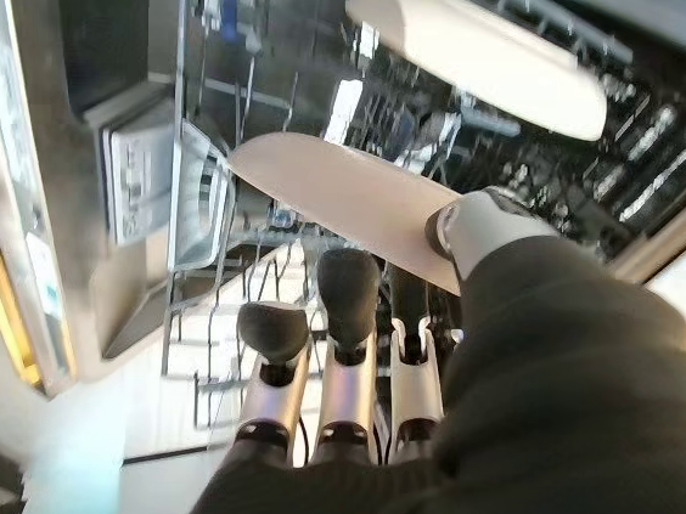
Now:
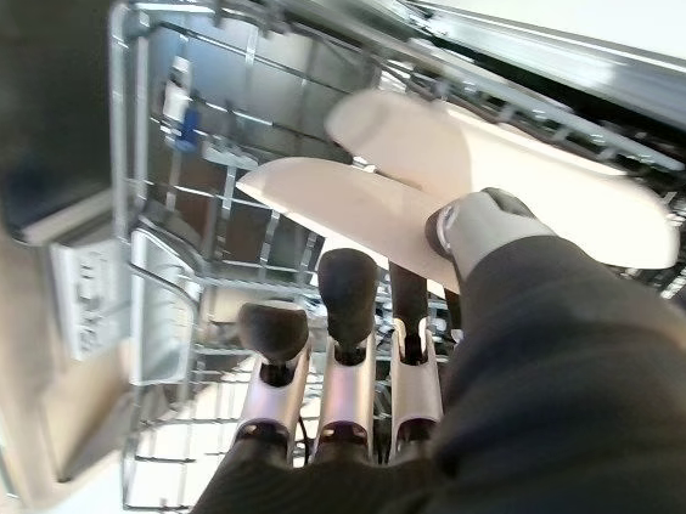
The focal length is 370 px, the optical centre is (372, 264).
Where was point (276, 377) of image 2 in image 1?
on the gripper
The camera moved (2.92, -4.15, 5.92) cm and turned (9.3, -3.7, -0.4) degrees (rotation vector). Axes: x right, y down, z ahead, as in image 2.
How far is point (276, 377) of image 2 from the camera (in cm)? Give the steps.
In image 1: it moves with the camera, so can't triangulate
Estimated depth ≈ 11.2 cm
